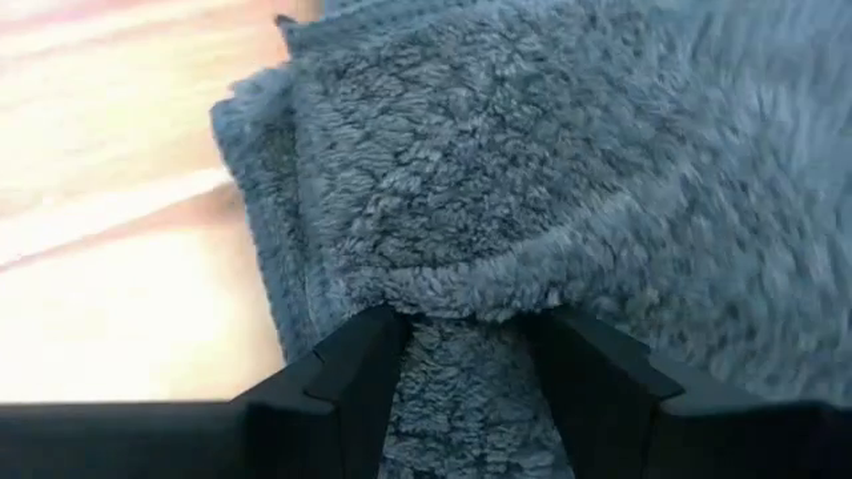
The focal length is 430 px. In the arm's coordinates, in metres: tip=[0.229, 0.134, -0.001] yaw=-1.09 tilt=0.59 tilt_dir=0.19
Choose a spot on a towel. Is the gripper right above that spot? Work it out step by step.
Towel: at (465, 319)
Where the gripper would land: (469, 319)
Error right in the image ~ -0.004 m
Error up in the image ~ -0.001 m
Image right, in the arm's axes = (cos(yaw), sin(yaw)) = (cos(-1.09), sin(-1.09)) = (0.462, -0.887)
Image up, in the arm's axes = (-sin(yaw), cos(yaw)) = (0.887, 0.462)
Move = error right * image right + error up * image up = -0.004 * (0.462, -0.887) + (-0.001) * (0.887, 0.462) = (-0.003, 0.003) m
Goal = tip + move = (0.229, 0.134) + (-0.003, 0.003) = (0.226, 0.137) m
Length of the move = sqrt((-0.003)**2 + 0.003**2) = 0.004 m
Lined up (within 0.02 m)? 0.004 < 0.02, so yes
